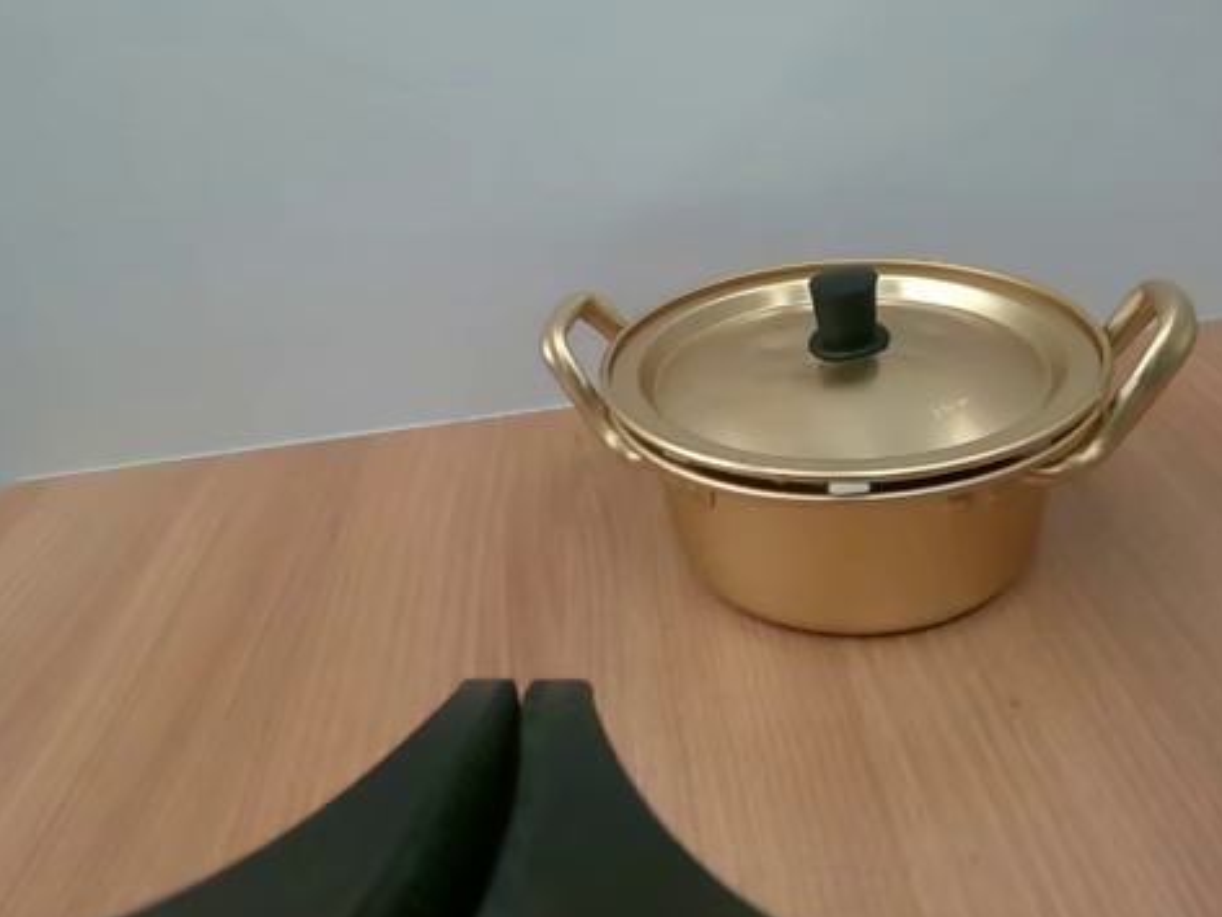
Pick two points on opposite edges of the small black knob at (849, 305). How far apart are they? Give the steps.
Real size ≈ 3.2 cm
Endpoints: (849, 265), (849, 363)
Size in pixels = 363 − 265 = 98 px
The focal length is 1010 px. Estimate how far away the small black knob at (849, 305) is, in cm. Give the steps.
Depth = focal length × real size ÷ size in pixels = 1010 × 3.2 ÷ 98 = 33.0 cm
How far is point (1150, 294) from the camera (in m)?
0.307
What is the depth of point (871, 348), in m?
0.332
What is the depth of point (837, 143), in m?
0.443
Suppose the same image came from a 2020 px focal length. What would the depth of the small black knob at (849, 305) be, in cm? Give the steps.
Depth = focal length × real size ÷ size in pixels = 2020 × 3.2 ÷ 98 = 66.0 cm
